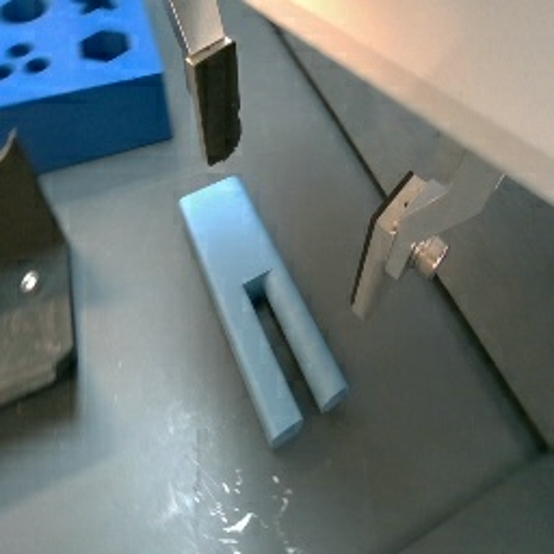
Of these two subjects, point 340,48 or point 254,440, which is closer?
point 340,48

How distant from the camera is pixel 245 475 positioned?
188 mm

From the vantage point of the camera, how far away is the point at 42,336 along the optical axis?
0.212 meters

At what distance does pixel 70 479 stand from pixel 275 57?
36.2cm

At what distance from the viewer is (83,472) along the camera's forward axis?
0.605 ft

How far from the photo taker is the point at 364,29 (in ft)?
0.242

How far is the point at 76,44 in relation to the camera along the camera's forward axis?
289mm

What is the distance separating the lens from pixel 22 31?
11.56 inches

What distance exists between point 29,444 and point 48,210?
0.113 meters

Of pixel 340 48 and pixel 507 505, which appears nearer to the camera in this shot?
pixel 340 48

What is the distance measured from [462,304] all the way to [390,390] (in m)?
0.072

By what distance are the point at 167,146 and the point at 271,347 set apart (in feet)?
0.589

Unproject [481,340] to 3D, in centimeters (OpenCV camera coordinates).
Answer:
(14.0, 3.2, 22.2)

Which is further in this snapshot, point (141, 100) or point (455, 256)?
point (141, 100)

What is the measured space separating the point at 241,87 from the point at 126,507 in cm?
30.7

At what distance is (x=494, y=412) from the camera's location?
211mm

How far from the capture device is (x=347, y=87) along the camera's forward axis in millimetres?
326

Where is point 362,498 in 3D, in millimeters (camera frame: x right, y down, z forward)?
(51, 92, 185)

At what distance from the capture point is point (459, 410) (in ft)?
0.690

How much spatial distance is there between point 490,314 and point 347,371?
9.9cm

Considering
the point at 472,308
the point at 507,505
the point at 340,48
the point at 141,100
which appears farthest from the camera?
the point at 141,100

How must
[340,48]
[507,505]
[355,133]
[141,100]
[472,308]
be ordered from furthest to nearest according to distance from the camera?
[355,133], [141,100], [472,308], [507,505], [340,48]

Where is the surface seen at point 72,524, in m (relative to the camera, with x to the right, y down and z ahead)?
(-0.103, 0.097, 0.173)
